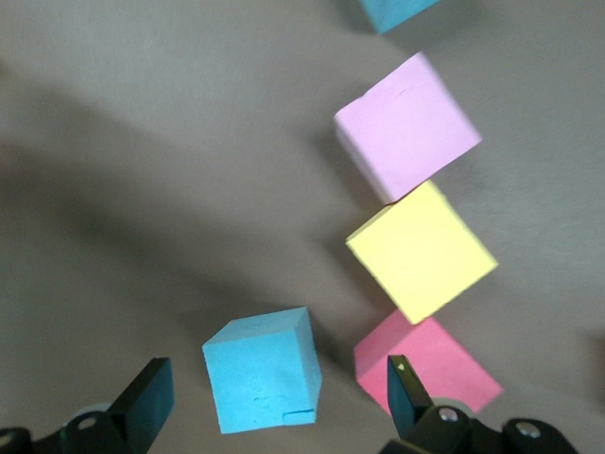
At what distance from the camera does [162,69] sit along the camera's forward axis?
284 mm

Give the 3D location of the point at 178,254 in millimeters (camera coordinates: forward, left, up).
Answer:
(287, 99, -21)

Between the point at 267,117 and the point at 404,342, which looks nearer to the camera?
the point at 404,342

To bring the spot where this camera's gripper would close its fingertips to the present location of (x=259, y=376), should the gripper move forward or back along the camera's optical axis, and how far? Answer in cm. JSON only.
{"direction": "forward", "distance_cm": 5.6}

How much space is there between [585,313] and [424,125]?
0.183 meters

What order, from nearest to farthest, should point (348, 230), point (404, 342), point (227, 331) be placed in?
point (404, 342) < point (227, 331) < point (348, 230)

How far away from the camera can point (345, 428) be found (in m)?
0.278

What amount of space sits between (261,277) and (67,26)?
0.838ft

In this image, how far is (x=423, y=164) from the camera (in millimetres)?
210

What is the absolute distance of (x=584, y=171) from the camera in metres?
0.254

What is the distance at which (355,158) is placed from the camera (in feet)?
0.832

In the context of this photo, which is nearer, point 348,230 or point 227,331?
point 227,331

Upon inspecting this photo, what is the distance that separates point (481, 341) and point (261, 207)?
0.190 metres

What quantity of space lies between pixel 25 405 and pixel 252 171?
276mm

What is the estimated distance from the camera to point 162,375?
0.139 m

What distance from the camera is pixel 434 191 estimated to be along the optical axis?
0.209 metres

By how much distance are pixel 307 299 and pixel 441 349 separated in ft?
0.339

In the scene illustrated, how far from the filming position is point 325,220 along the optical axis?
274 mm

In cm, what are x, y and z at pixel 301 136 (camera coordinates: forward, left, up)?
(27.4, 0.3, 6.9)

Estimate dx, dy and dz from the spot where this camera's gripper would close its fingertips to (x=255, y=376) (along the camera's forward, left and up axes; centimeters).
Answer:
(5.6, 1.9, -3.0)

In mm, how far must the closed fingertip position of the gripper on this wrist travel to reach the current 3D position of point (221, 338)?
85

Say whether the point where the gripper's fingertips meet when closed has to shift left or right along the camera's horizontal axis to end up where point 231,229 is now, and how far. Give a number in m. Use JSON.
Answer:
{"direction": "left", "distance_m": 0.046}

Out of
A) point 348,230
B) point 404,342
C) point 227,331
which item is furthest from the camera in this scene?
point 348,230

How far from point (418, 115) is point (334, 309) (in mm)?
149

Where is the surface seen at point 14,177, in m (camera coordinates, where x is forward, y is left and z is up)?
(0.300, 0.241, 0.043)

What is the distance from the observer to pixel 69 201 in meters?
0.296
